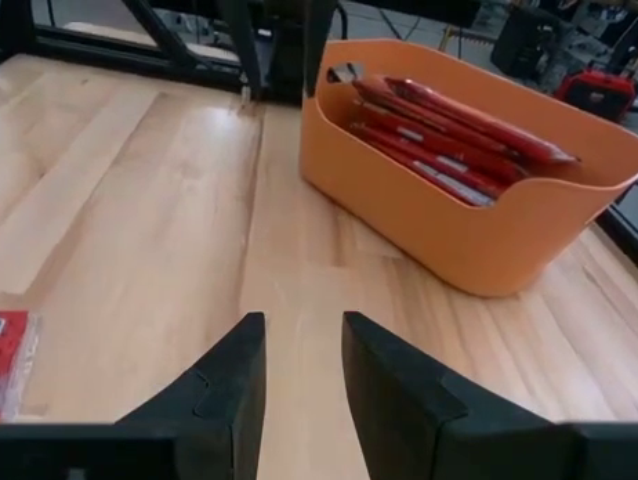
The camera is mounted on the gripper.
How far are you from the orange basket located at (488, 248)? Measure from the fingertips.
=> roughly 26.2 centimetres
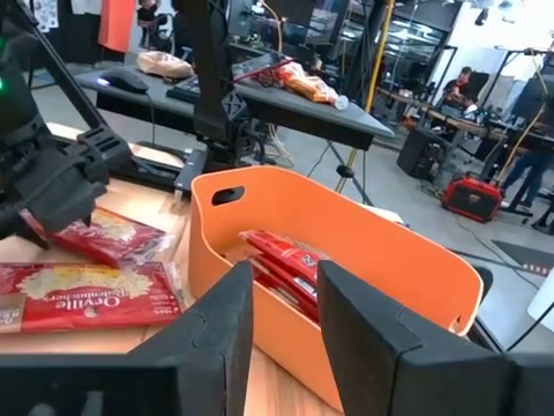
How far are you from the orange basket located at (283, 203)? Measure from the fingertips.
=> roughly 38.8 centimetres
